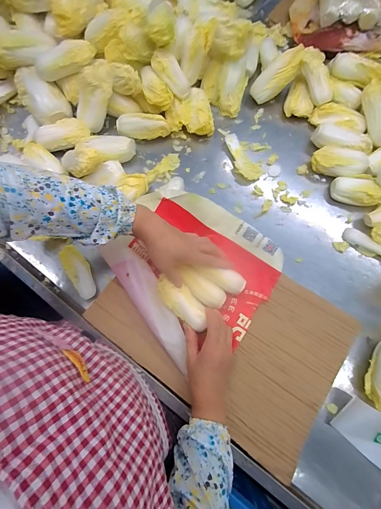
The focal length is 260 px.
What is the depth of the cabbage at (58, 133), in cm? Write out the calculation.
Opposite edges: (35, 142), (85, 125)
Real size ≈ 11.0 cm
Size in the image = √((85 − 35)² + (142 − 125)²) = 53 px
Depth = focal length × real size / size in the image = 260 × 11.0 / 53 = 54.0 cm
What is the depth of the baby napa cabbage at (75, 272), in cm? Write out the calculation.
Opposite edges: (63, 246), (94, 296)
Real size ≈ 11.0 cm
Size in the image = √((94 − 63)² + (296 − 246)²) = 59 px
Depth = focal length × real size / size in the image = 260 × 11.0 / 59 = 48.5 cm
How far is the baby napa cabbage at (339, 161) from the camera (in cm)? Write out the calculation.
Opposite edges: (310, 159), (369, 165)
Real size ≈ 11.8 cm
Size in the image = √((369 − 310)² + (165 − 159)²) = 59 px
Depth = focal length × real size / size in the image = 260 × 11.8 / 59 = 52.0 cm
